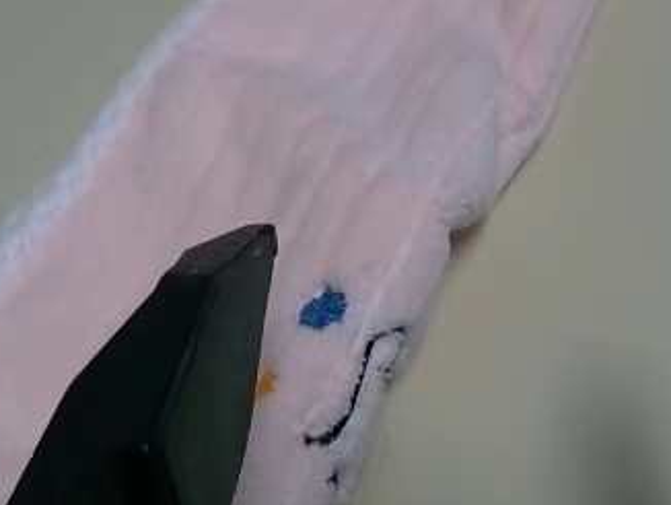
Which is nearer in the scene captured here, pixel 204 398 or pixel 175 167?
pixel 204 398

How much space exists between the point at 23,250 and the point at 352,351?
0.090m

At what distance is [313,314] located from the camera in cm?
17.4

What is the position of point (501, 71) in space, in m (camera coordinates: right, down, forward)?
(0.046, -0.050, 0.219)

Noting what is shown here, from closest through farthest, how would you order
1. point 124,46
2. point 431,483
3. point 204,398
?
point 204,398 < point 431,483 < point 124,46

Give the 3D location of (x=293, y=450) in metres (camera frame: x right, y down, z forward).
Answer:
(-0.007, 0.037, 0.159)

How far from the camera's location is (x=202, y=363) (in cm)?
9.2

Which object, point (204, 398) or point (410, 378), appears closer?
point (204, 398)

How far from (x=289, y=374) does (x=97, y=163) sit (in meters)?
0.088

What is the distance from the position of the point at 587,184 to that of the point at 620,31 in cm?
6.3

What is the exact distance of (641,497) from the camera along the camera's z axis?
157mm

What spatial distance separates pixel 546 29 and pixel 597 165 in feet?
0.157

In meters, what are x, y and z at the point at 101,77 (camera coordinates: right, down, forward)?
(-0.072, -0.054, 0.257)

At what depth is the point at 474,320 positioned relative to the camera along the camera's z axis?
0.611 feet

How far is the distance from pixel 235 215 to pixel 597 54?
0.118m

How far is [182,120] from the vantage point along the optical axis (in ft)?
0.723

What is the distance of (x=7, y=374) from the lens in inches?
7.62

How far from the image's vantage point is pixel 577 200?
0.661 feet

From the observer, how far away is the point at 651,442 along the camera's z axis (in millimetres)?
163

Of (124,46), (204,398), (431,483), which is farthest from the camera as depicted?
(124,46)

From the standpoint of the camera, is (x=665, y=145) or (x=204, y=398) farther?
(x=665, y=145)

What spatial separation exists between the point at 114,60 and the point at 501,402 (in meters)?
0.165

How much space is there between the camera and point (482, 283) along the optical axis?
0.629 ft
